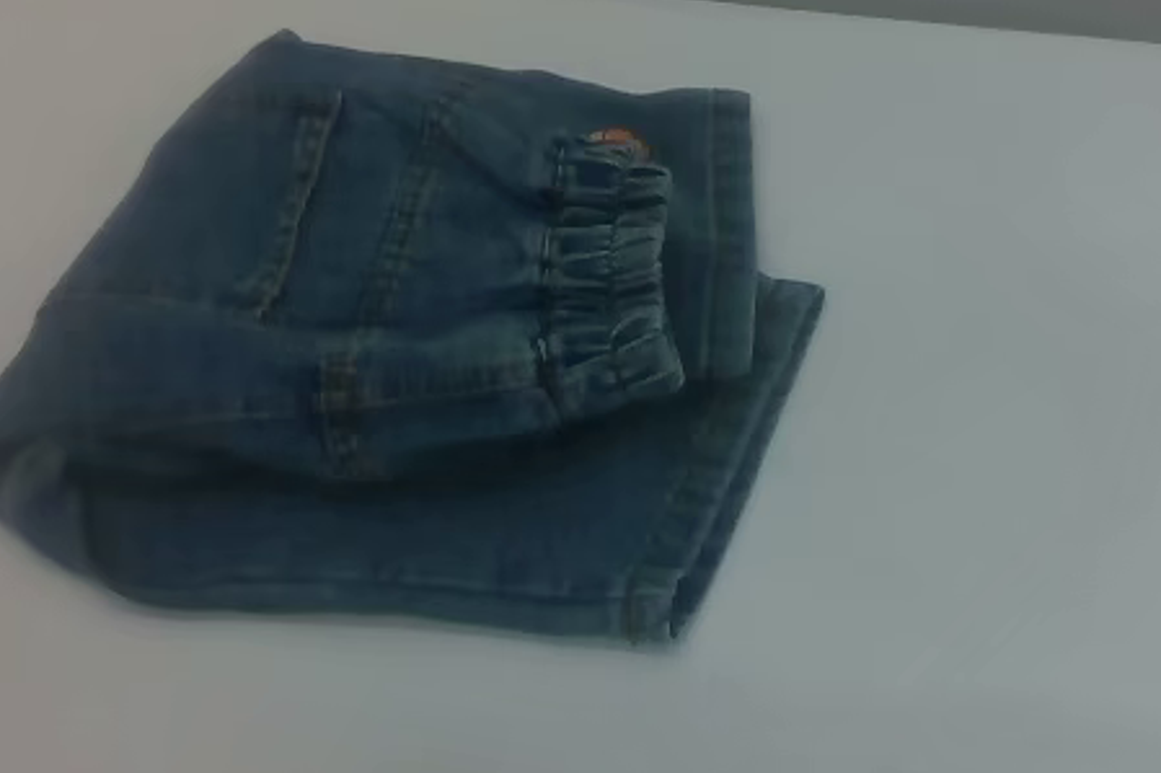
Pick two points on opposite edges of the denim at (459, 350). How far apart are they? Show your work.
True size ≈ 27.0 cm
Edges: (50, 297), (784, 392)
Size in pixels = √((784 − 50)² + (392 − 297)²) = 740 px
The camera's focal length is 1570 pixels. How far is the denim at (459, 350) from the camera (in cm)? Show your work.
Depth = focal length × true size / size in pixels = 1570 × 27.0 / 740 = 57.3 cm
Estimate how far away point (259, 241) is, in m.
0.589
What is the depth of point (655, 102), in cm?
68.3
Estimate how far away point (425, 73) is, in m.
0.665
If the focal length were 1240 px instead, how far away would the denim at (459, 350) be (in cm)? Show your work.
Depth = focal length × true size / size in pixels = 1240 × 27.0 / 740 = 45.2 cm
